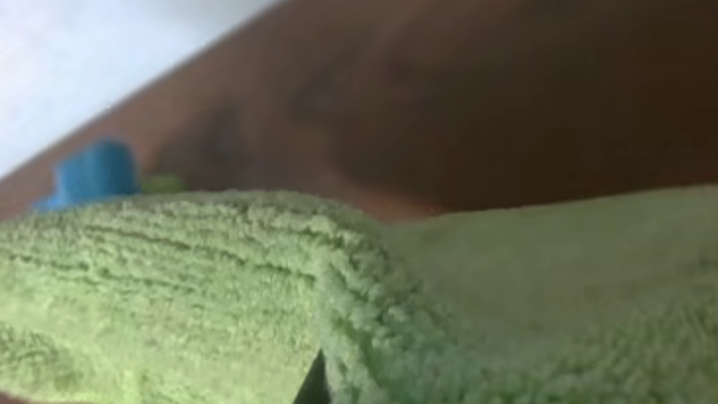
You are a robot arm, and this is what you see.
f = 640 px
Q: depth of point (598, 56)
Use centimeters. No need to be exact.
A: 32 cm
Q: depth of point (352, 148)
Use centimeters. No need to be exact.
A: 43 cm
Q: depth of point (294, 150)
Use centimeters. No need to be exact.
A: 47 cm
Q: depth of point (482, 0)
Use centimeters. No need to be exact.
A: 38 cm
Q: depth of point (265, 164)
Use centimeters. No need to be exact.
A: 49 cm
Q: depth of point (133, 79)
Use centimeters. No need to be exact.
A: 70 cm
